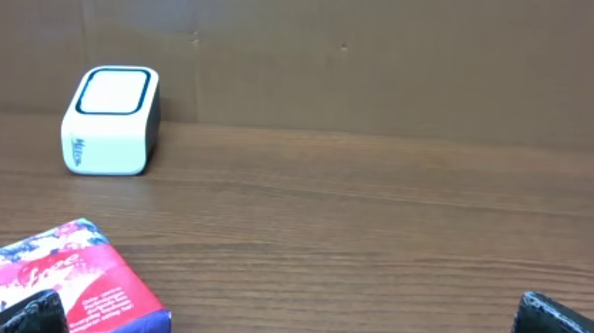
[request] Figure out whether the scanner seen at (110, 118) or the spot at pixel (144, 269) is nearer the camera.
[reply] The spot at pixel (144, 269)
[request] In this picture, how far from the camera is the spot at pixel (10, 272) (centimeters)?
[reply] 28.1 cm
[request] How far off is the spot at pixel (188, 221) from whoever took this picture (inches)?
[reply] 17.2 in
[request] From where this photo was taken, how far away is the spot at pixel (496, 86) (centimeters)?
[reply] 60.3 cm
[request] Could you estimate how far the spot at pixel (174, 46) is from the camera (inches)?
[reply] 23.7 in
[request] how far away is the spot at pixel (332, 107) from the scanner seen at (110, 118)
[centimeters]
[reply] 28.8 cm
